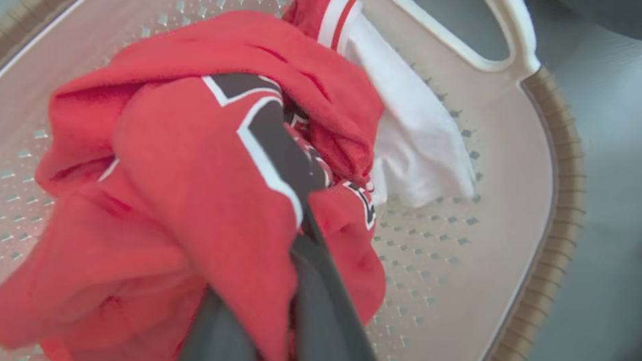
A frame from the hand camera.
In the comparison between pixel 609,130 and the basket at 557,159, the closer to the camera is the basket at 557,159.
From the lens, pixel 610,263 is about 36 cm away.
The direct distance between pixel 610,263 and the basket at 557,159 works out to 28 cm.
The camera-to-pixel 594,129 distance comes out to 36 cm.
